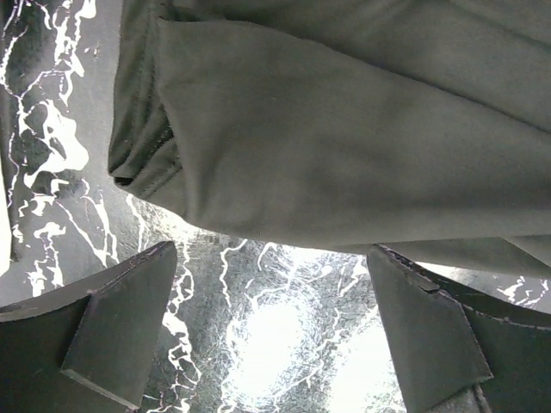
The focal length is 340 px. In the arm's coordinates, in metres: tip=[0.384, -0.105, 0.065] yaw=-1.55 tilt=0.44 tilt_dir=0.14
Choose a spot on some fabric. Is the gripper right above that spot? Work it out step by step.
Fabric: pixel (347, 125)
Spot straight below the gripper: (278, 204)
Gap right in the picture ≈ 0.035 m
Gap up in the picture ≈ 0.048 m
Picture right, in the arm's axes = (cos(yaw), sin(yaw)) = (cos(-1.55), sin(-1.55)) = (0.021, -1.000)
Picture up, in the arm's axes = (-sin(yaw), cos(yaw)) = (1.000, 0.021)
Move = gap right · picture right + gap up · picture up = 0.035 · (0.021, -1.000) + 0.048 · (1.000, 0.021) = (0.049, -0.034) m
Target = tip + move = (0.384, -0.105) + (0.049, -0.034) = (0.433, -0.139) m
Length of the move = √(0.049² + (-0.034)²) = 0.060 m
Lined up (within 0.02 m)? 0.060 ≥ 0.02, so no
